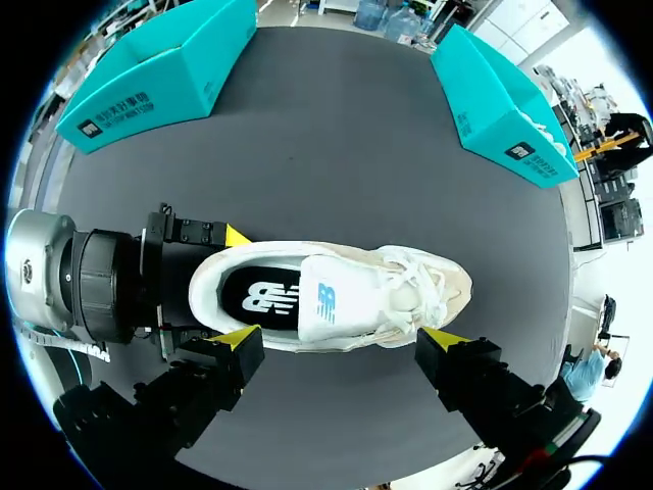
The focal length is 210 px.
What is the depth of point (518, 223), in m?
0.331
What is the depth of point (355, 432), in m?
0.229
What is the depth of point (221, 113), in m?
0.231
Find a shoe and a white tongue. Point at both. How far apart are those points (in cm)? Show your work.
Shoe: at (318, 296), depth ≈ 14.1 cm
White tongue: at (343, 298), depth ≈ 14.5 cm
Offset across the image ≈ 1.7 cm
Depth offset = 14.5 − 14.1 = 0.4 cm
Total distance = √(offset across the image² + depth offset²) = √(1.7² + 0.4²) = 1.7 cm
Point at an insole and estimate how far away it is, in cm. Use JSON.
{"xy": [257, 295], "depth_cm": 18.7}
